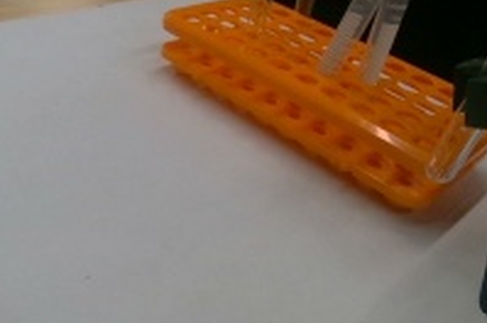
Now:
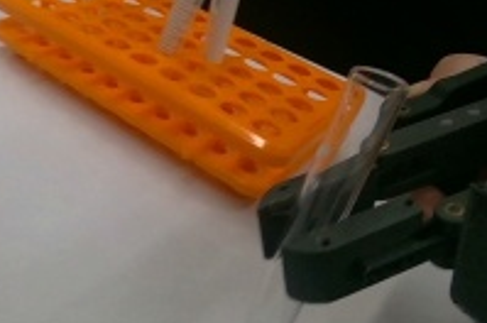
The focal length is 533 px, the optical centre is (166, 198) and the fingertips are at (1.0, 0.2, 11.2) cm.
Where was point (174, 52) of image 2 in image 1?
[333, 74]
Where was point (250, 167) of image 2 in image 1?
[406, 180]
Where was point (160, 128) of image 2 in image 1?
[318, 142]
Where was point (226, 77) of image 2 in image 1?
[381, 97]
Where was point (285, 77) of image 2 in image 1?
[436, 99]
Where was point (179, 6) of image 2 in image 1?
[343, 31]
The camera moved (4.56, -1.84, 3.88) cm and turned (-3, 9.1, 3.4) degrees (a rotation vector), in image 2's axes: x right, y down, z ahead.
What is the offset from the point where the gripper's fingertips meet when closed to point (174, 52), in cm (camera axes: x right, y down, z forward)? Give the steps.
Match in image 1: (333, 74)
Lens distortion: small
Without the rotation = (333, 74) rotated by (3, -9.1, -3.4) degrees = (237, 42)
Shift in x = 237 - 174 = 63 px
Pixels from centre = 237 - 166 = 71 px
Depth = (focal length * move right - pixels from centre * move ahead) / shift = (533 * 4.56 - 71 * 3.88) / 63 = (2430.48 - 275.48) / 63 = 2155 / 63 = 34.2 cm
Right of the camera = (x - centre x) * depth / focal length = (174 - 166) * 34.2 / 533 = 0.5 cm
Down from the camera = (y - centre y) * depth / focal length = (52 - 198) * 34.2 / 533 = -9.4 cm
Offset = (right, down, depth) - fingertips = (0.5, -9.4, 34.2) - (1.0, 0.2, 11.2) = (-0.5, -9.6, 23.0) cm
Is that point where the fingertips would close? no
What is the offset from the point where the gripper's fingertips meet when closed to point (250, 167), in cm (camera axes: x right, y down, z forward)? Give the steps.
Match in image 1: (406, 180)
Lens distortion: small
Without the rotation = (406, 180) rotated by (3, -9.1, -3.4) degrees = (309, 143)
Shift in x = 309 - 250 = 59 px
Pixels from centre = 309 - 166 = 143 px
Depth = (focal length * move right - pixels from centre * move ahead) / shift = (533 * 4.56 - 143 * 3.88) / 59 = (2430.48 - 554.84) / 59 = 1875.64 / 59 = 31.8 cm
Right of the camera = (x - centre x) * depth / focal length = (250 - 166) * 31.8 / 533 = 5.0 cm
Down from the camera = (y - centre y) * depth / focal length = (167 - 198) * 31.8 / 533 = -1.8 cm
Offset = (right, down, depth) - fingertips = (5.0, -1.8, 31.8) - (1.0, 0.2, 11.2) = (4.0, -2.0, 20.6) cm
Is that point where the fingertips would close? no
